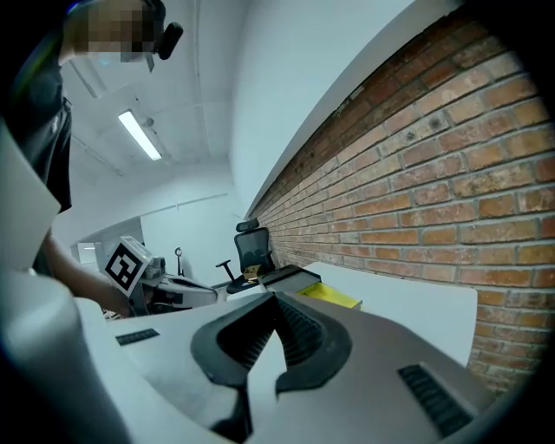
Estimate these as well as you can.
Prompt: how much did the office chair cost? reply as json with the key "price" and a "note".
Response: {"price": null, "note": "can't tell the price from a photo"}

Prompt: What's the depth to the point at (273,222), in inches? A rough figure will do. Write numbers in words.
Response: Fifty-eight inches

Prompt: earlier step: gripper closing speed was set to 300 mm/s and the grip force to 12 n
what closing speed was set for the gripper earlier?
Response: 300 mm/s

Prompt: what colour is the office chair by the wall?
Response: black

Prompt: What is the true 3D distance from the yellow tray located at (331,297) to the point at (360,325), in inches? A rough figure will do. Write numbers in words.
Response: Sixteen inches

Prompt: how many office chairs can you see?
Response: just one

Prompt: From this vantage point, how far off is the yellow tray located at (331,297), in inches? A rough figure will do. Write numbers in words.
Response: Sixteen inches

